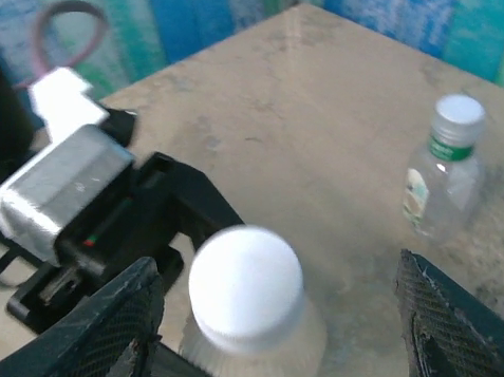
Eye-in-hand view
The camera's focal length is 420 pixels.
Flicking between left and right images of a stereo camera here, which would appear to jump less: the label @ (416, 191) or the white cap @ (245, 280)? the label
Which side of the label @ (416, 191) do I nudge, right or left, so it ends up farther from the middle of the image? left
Starting at the white cap @ (245, 280) and applying the offset to the label @ (416, 191) twice, on which side of the label @ (416, 191) do you land, right or left? right
